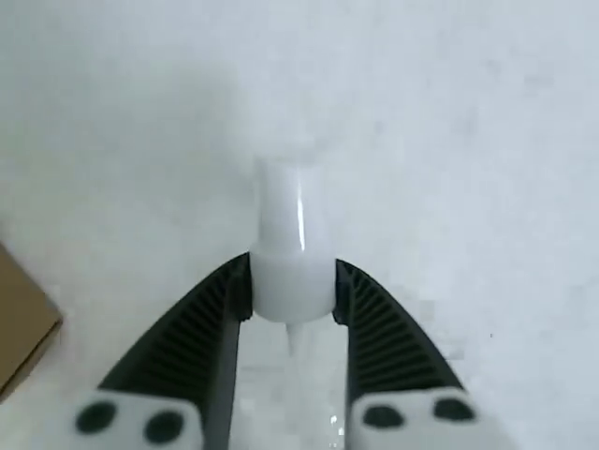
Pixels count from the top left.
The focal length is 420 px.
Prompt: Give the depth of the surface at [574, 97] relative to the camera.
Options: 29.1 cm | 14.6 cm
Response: 14.6 cm

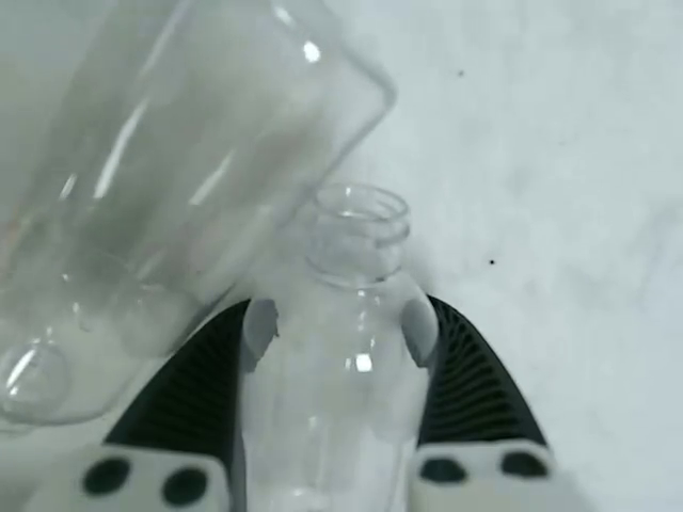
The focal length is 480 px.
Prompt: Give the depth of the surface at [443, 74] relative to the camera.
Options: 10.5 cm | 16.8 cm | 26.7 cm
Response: 10.5 cm

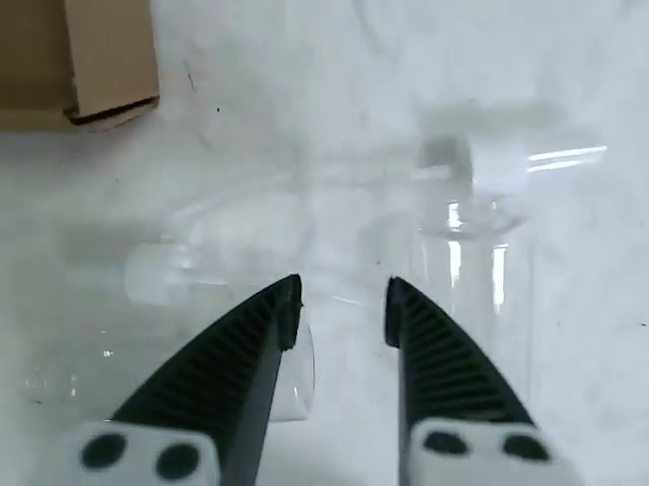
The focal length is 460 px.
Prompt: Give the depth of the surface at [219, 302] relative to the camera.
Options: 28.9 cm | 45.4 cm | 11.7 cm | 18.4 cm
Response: 18.4 cm

